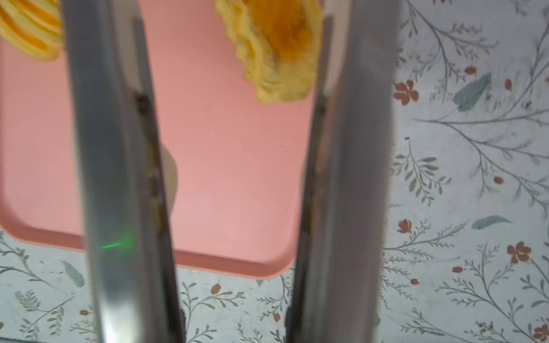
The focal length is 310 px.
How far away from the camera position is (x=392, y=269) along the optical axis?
28.5cm

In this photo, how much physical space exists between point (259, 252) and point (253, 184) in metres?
0.058

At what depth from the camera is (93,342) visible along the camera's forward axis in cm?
28.2

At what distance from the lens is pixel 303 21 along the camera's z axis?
7.38 inches

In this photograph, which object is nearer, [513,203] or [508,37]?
[508,37]

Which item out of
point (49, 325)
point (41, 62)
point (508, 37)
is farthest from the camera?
point (49, 325)

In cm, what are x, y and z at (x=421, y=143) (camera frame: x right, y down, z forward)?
(11.6, -2.2, 26.2)

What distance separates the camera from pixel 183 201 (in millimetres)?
254

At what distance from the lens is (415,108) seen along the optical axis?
0.836 feet

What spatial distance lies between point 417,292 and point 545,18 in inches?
8.80

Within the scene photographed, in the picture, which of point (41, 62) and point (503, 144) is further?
point (503, 144)

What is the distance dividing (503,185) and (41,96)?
1.263 ft

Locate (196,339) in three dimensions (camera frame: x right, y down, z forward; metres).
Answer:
(-0.076, 0.147, 0.288)

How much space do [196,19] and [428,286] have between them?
0.287 m

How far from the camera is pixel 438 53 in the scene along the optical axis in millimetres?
247

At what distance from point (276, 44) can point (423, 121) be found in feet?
0.456

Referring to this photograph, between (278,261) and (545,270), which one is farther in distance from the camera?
(545,270)

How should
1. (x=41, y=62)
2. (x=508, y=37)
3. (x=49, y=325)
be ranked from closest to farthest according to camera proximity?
(x=41, y=62)
(x=508, y=37)
(x=49, y=325)

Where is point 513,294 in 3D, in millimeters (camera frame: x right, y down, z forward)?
(203, 98, 298)

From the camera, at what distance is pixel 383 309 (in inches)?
11.55

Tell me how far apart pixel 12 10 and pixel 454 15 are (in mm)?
313

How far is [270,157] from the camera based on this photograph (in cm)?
25.1

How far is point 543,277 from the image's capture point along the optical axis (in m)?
0.296
